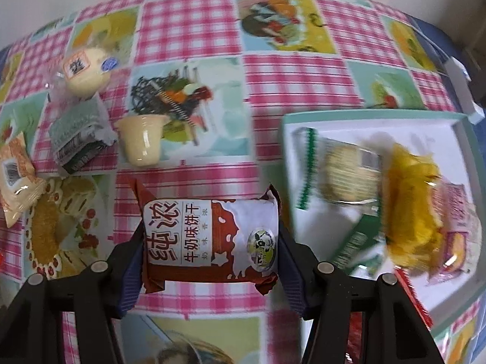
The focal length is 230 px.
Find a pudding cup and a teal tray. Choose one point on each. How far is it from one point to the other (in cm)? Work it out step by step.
Pudding cup: pixel (142, 141), depth ~ 17.3 cm
Teal tray: pixel (286, 137), depth ~ 16.4 cm
Offset in the image plane ~ 10.9 cm
Depth offset = 17.3 - 16.4 = 0.9 cm
Straight-line distance = sqrt(offset in the image plane**2 + depth offset**2) = sqrt(10.9**2 + 0.9**2) = 10.9 cm
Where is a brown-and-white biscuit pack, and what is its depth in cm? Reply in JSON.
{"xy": [211, 244], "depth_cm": 9.6}
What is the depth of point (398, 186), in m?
0.15
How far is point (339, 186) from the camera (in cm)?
15.4
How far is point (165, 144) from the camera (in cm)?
20.4
